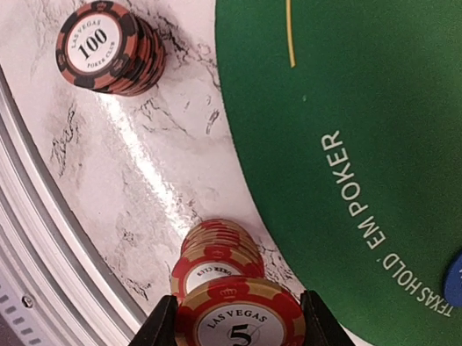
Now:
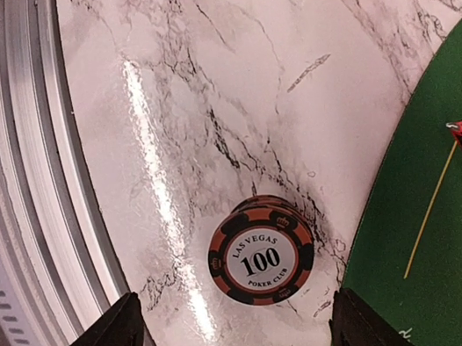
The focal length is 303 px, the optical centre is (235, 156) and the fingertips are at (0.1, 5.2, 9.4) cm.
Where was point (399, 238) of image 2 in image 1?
[264, 25]
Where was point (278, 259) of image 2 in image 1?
[105, 35]
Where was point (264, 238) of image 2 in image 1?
[91, 23]
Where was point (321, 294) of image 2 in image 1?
[204, 105]
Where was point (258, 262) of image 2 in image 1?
[90, 44]
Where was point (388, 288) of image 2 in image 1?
[279, 83]
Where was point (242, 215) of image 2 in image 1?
[73, 14]
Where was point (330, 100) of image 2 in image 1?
out of view
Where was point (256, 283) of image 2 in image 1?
[93, 63]
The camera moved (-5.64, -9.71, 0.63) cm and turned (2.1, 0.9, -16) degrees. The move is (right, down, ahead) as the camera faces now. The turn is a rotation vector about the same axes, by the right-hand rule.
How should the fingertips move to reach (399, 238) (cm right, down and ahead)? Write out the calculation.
Same point in image 1: (264, 25)
Lens distortion: too large to triangulate
Estimated depth: about 14.0 cm
Right of the camera: about 8.6 cm
Down from the camera: about 4.3 cm
From the fingertips = (right, down, depth) - fingertips = (8.6, 4.3, 14.0) - (0.1, 5.2, 9.4) = (8.5, -0.9, 4.6) cm
Between the fingers? no
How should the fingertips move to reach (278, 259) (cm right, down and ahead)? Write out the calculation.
Same point in image 1: (105, 35)
Lens distortion: too large to triangulate
Estimated depth: about 10.6 cm
Right of the camera: about 1.6 cm
Down from the camera: about 3.8 cm
From the fingertips = (right, down, depth) - fingertips = (1.6, 3.8, 10.6) - (0.1, 5.2, 9.4) = (1.5, -1.4, 1.2) cm
Between the fingers? no
